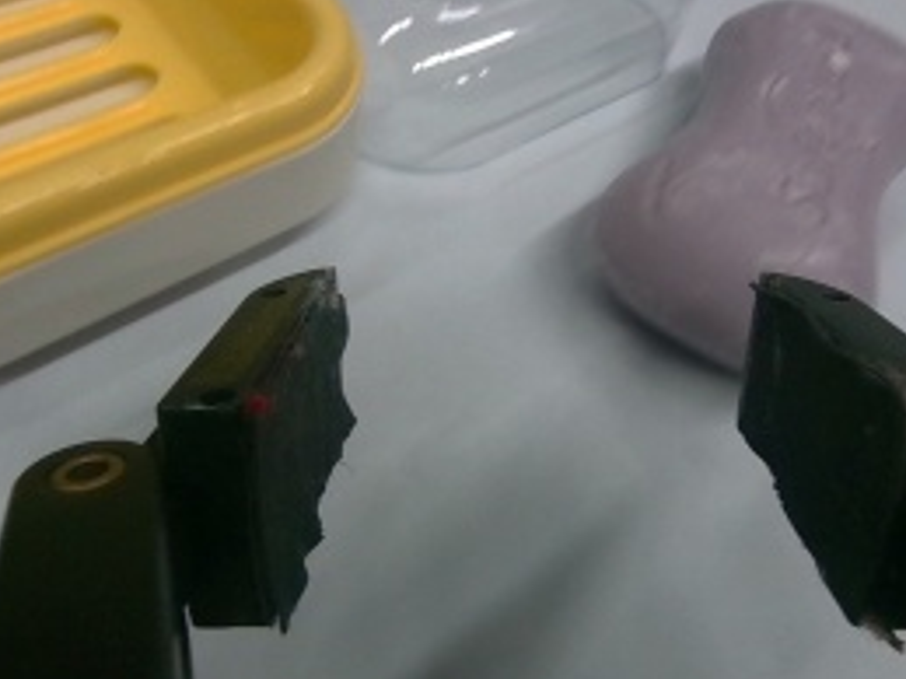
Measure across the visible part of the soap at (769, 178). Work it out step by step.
True span ~ 4.3 cm
Endpoints: (685, 119), (879, 256)
Span in the image = sqrt((879 - 685)**2 + (256 - 119)**2) = 237 px
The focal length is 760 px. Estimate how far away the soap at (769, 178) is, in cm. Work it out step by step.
Depth = focal length * true span / span in the image = 760 * 4.3 / 237 = 13.8 cm
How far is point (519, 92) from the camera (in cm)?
18.3
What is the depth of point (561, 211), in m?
0.16
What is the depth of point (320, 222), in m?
0.15
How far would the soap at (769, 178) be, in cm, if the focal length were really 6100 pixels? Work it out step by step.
Depth = focal length * true span / span in the image = 6100 * 4.3 / 237 = 110.7 cm
